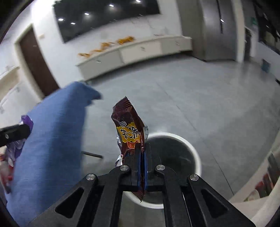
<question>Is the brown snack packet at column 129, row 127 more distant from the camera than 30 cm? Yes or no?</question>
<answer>no</answer>
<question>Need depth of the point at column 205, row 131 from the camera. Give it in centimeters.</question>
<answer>about 56.6 cm</answer>
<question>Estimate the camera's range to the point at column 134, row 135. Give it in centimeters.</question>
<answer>about 11.2 cm</answer>
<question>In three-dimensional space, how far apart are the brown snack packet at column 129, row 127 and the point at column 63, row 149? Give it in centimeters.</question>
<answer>about 18.6 cm</answer>
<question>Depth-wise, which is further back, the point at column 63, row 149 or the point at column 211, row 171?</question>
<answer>the point at column 211, row 171</answer>
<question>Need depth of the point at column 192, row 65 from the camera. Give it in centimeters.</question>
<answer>about 121.0 cm</answer>
